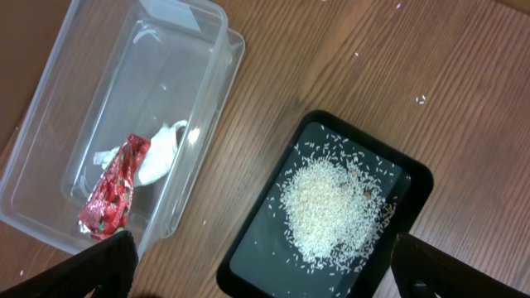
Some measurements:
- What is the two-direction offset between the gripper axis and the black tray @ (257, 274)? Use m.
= 0.010 left / 0.252 down
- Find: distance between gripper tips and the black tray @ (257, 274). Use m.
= 0.322
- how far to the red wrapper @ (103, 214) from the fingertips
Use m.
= 0.305
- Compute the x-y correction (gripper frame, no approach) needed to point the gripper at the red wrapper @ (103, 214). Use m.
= 0.196 left / 0.139 down
